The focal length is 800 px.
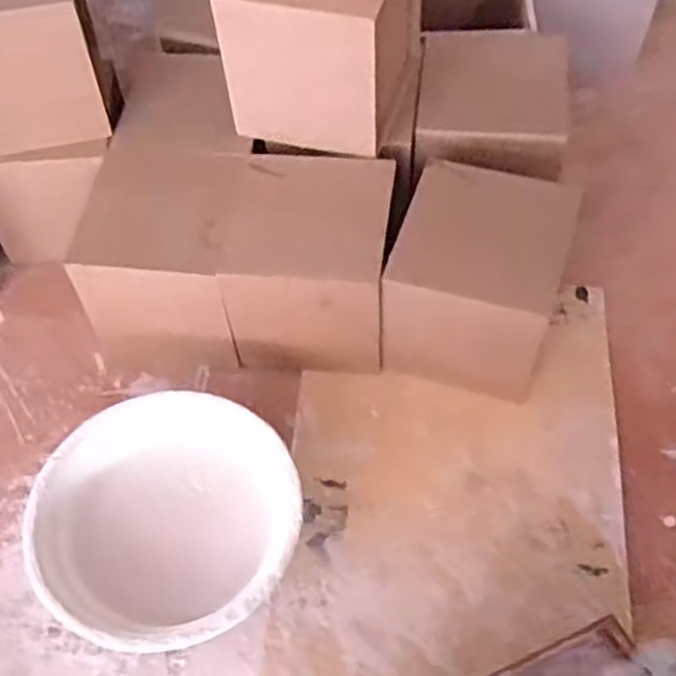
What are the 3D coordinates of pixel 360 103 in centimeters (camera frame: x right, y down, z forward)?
(1.4, -15.4, 55.0)

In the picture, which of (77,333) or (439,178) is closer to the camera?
(439,178)

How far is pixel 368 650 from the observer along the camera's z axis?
491 millimetres

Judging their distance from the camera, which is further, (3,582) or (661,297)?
(661,297)

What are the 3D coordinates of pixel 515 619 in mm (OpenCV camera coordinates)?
(113, 179, 499)

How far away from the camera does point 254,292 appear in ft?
1.799

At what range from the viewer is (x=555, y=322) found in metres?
0.634

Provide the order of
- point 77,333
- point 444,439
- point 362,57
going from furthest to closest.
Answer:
1. point 77,333
2. point 444,439
3. point 362,57

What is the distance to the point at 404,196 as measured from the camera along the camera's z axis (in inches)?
22.15

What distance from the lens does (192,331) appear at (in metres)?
0.589

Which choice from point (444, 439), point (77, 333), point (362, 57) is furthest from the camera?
point (77, 333)

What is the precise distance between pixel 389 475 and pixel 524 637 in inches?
5.51

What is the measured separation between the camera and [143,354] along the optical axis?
0.620 metres

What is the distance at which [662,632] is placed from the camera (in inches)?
19.51

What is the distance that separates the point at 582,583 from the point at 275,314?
27.3cm

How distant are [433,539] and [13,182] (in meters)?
0.411

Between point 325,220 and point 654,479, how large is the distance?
0.290 meters

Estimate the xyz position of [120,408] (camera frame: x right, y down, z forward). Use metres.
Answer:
(-0.150, 0.049, 0.544)

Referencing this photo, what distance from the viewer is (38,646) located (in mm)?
502

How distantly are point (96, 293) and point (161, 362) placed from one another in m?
0.083

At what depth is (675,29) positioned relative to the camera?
2.754ft

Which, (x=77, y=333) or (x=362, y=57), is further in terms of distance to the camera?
(x=77, y=333)

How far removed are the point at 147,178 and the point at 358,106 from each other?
0.531ft
